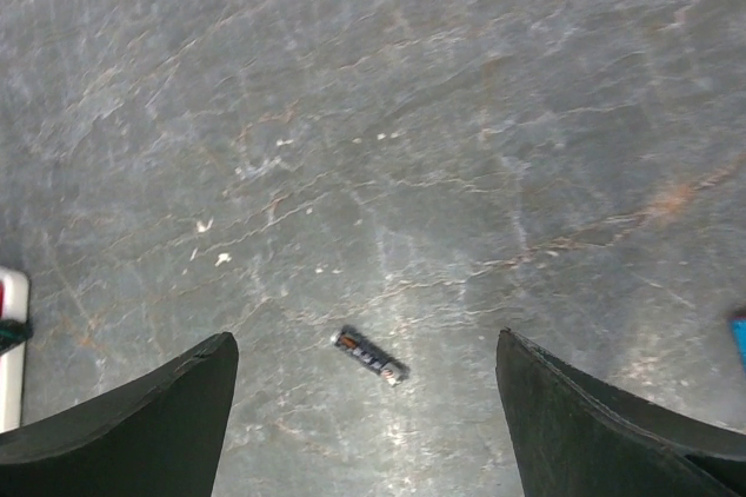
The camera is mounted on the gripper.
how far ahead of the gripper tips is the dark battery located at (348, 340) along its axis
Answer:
63 millimetres
